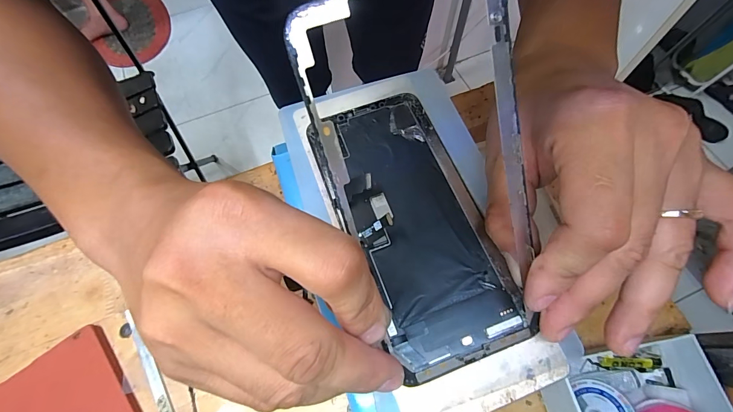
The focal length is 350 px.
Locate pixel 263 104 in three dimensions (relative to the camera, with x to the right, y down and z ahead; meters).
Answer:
(-0.375, -0.370, 1.258)

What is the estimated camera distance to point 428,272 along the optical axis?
17.3 centimetres

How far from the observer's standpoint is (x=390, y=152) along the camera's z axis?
202mm

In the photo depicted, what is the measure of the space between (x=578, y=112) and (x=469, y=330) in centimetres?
10.5

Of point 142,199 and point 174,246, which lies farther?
point 142,199

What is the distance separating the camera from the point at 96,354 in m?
0.283

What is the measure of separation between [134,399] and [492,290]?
0.288 metres

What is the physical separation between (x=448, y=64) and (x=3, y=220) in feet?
4.004

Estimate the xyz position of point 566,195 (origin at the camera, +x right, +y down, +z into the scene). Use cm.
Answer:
(7.7, -0.4, 13.4)

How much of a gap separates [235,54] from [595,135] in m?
1.447

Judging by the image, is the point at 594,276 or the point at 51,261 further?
the point at 51,261

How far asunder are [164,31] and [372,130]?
1.599 m

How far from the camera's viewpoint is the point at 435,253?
0.581 feet

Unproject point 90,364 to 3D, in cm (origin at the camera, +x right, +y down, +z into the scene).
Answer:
(-22.5, 12.9, 28.1)

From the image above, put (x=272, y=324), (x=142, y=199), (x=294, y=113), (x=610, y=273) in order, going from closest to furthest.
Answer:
1. (x=272, y=324)
2. (x=610, y=273)
3. (x=142, y=199)
4. (x=294, y=113)

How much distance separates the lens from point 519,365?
0.159 metres

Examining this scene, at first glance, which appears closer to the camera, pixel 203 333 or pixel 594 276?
pixel 203 333

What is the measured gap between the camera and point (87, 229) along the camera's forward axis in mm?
166

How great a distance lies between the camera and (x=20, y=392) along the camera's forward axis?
27.5cm

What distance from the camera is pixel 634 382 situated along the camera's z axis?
0.851ft

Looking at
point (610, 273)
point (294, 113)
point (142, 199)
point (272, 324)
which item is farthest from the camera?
point (294, 113)

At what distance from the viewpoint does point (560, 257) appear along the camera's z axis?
134 millimetres

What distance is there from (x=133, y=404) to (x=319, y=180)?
0.241m
